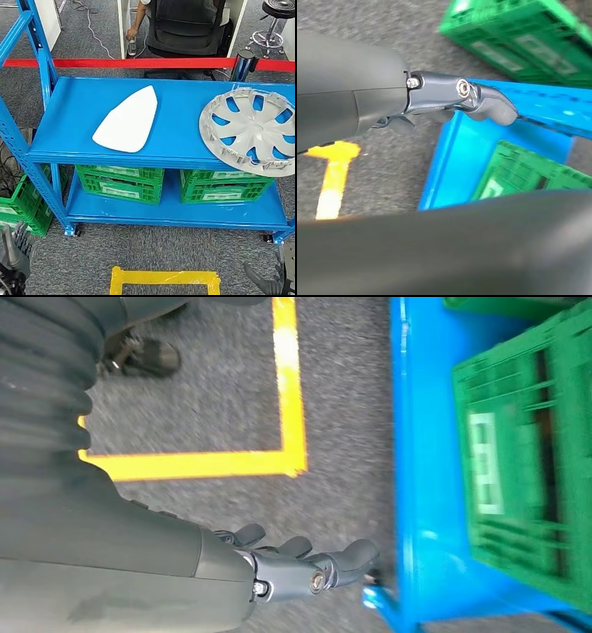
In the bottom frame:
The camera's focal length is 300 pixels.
Input: Is the separation between the spot at pixel <437, 511> and the camera under 30 cm? Yes or no?
Output: no
Input: How long would a straight line from the spot at pixel <437, 511> to the spot at pixel <456, 533> be? Answer in a sentence.
Output: They're about 4.2 cm apart.
Input: What's the z-distance of the spot at pixel <439, 527> from the camera? Tell me briefly.
Output: About 44.2 cm.
Input: how far away is the spot at pixel <456, 533> from the camera in this shot
Answer in a sentence.
Output: The spot at pixel <456, 533> sits about 44.3 cm away.
